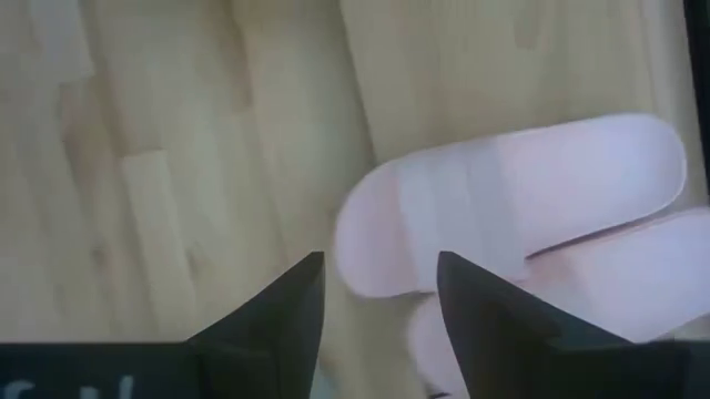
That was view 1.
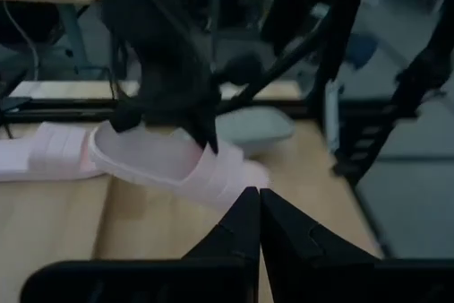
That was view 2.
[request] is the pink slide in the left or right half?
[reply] left
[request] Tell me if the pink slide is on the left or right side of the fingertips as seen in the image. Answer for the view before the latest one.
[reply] right
